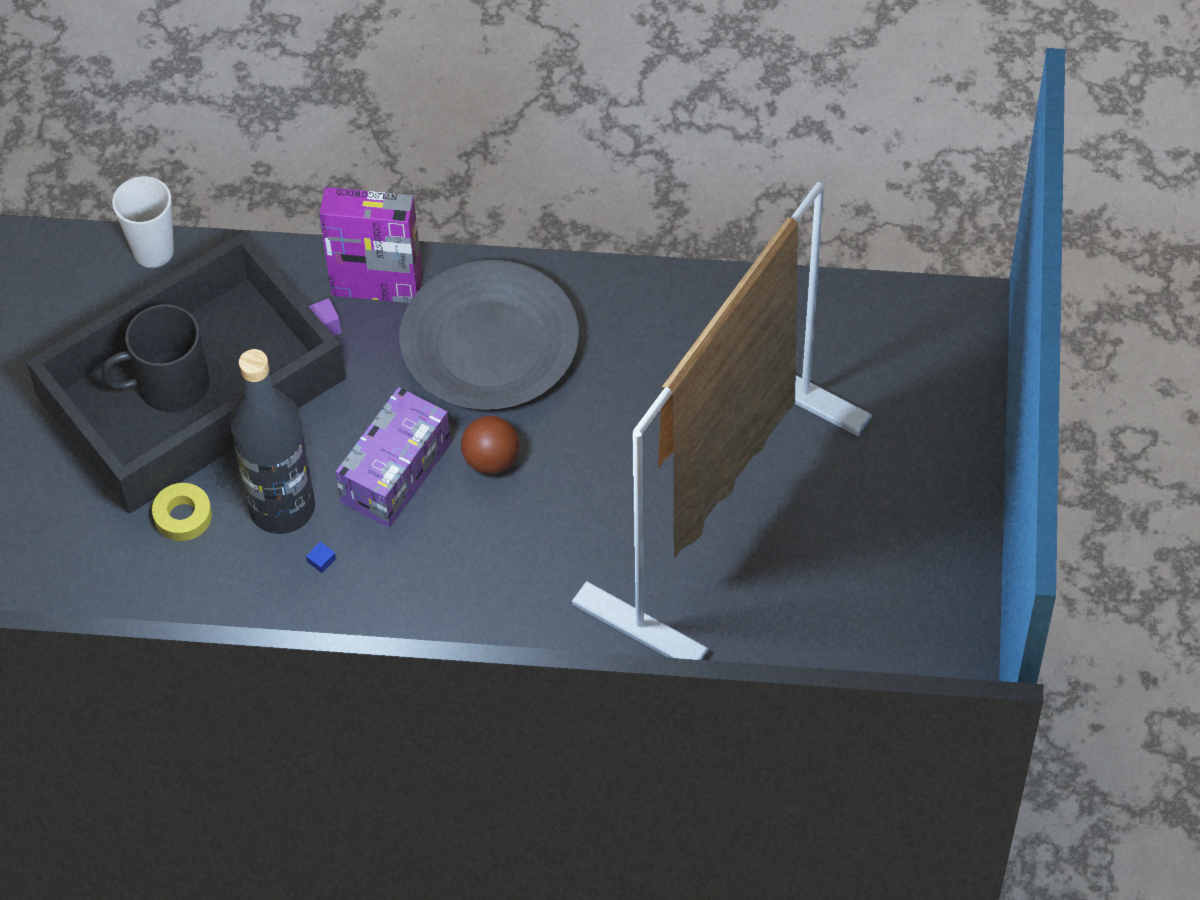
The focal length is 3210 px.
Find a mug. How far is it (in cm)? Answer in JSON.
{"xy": [163, 359], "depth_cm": 376.1}
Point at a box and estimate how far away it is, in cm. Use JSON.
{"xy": [371, 244], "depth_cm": 371.0}
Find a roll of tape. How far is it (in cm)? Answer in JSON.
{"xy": [178, 498], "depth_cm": 365.4}
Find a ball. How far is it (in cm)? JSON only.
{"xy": [490, 445], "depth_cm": 362.8}
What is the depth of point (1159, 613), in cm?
453.3
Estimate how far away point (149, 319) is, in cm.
369.9
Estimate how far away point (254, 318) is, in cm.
379.4
